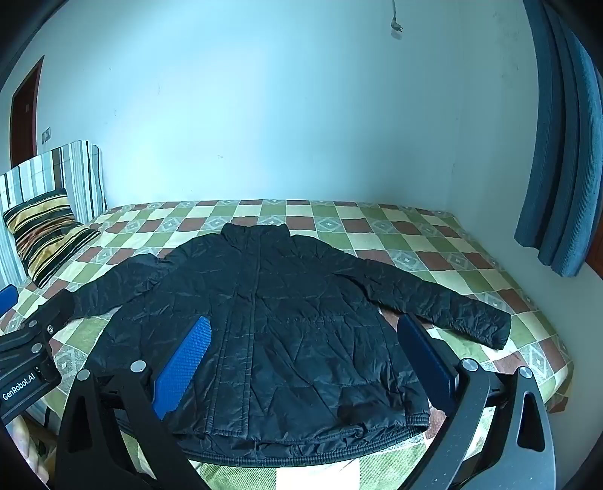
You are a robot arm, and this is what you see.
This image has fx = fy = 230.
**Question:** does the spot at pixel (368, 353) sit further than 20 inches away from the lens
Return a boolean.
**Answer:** false

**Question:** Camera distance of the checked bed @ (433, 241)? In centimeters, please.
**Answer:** Somewhere near 70.9 centimeters.

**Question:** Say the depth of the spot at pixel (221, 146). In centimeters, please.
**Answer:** 85.5 centimeters from the camera.

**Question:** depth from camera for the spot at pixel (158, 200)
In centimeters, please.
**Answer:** It's 95.5 centimeters away.

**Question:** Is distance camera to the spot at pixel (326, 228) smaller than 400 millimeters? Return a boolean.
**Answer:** false

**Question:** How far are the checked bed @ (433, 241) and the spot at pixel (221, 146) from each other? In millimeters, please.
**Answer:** 907 millimeters

